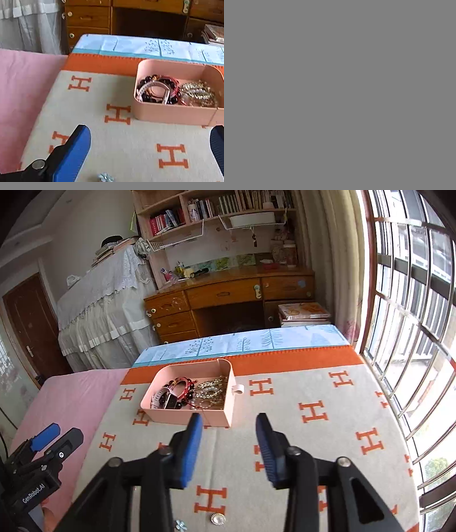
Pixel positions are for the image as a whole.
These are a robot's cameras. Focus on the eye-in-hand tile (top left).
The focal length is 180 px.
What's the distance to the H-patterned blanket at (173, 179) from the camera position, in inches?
9.2
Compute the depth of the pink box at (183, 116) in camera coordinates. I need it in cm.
29.0
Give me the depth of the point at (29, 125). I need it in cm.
47.0
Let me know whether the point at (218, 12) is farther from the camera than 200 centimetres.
No.
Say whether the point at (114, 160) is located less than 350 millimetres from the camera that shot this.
Yes.
